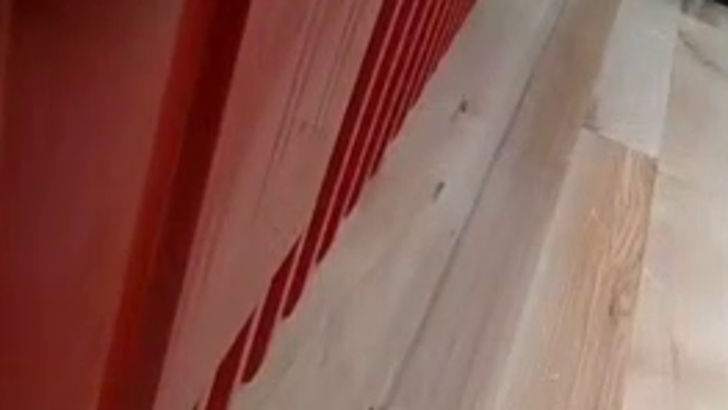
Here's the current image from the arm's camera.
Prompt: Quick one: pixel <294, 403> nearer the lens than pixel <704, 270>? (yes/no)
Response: yes

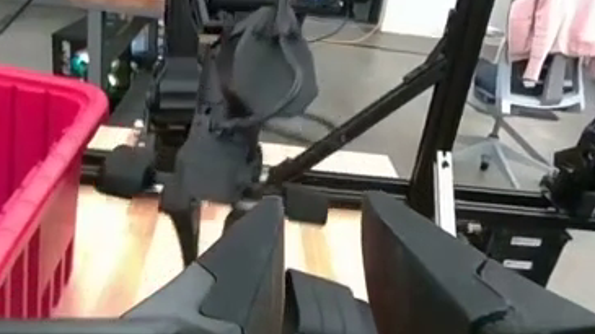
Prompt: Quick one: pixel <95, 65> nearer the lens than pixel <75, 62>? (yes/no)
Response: yes

